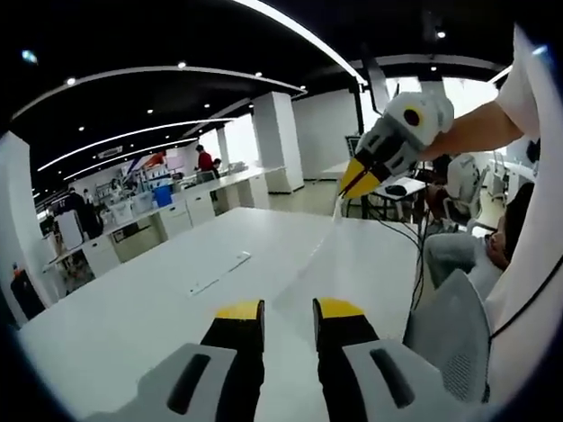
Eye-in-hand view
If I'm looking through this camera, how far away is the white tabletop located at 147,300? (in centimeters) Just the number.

49.1

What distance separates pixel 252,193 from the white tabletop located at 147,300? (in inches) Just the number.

112.5

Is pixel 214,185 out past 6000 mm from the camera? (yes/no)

no

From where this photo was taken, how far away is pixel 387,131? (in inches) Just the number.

8.4

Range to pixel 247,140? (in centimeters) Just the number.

521.7

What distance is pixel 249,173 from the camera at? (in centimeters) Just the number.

360.8

